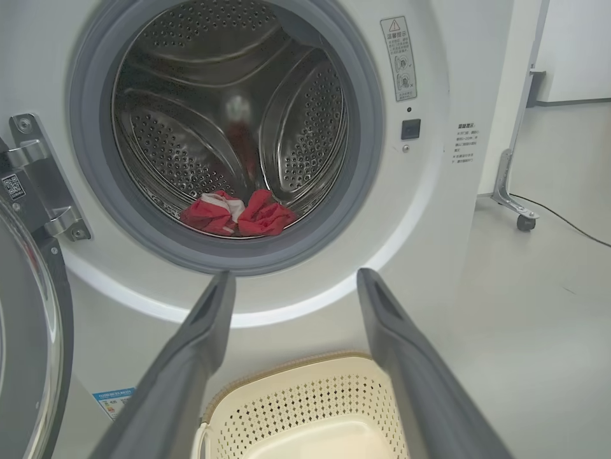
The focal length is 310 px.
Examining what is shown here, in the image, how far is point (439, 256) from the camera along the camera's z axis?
1.350ft

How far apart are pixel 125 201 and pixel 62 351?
15.8 centimetres

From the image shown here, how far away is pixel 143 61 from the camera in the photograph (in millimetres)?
547

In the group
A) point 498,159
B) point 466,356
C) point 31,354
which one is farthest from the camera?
point 498,159

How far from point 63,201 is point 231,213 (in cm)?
19.2

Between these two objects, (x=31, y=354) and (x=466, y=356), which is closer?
(x=31, y=354)

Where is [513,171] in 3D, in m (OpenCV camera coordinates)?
(0.922, -0.254, 1.416)

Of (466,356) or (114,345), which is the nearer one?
(114,345)

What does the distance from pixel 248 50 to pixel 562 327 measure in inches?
32.01

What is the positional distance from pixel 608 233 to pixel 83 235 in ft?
4.299

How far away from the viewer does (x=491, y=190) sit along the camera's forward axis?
1.091m

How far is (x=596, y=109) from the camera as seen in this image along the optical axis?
2556mm

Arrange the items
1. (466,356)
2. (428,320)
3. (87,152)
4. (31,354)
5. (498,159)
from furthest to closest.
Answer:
(498,159) > (466,356) > (428,320) > (87,152) > (31,354)

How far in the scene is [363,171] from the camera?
346mm

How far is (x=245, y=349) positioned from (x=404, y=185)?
297mm

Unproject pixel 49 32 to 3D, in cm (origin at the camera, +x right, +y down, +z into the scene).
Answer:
(-21.0, -16.2, 23.4)

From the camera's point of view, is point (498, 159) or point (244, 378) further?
point (498, 159)

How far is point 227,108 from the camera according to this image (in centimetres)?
59.1

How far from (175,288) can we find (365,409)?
33.0 centimetres

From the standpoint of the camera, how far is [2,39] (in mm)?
225

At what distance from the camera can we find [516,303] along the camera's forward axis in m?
0.722

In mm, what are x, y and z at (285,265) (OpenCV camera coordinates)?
(-26, 46, 390)

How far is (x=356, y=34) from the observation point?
27.9 centimetres
